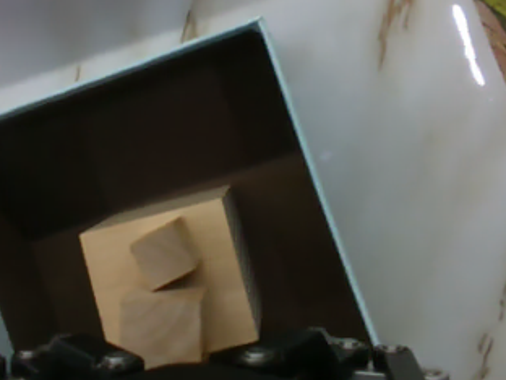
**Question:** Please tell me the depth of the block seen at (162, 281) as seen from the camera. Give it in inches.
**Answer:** 10.8 inches.

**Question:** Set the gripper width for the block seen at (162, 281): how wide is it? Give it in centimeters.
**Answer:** 2.3 centimeters.

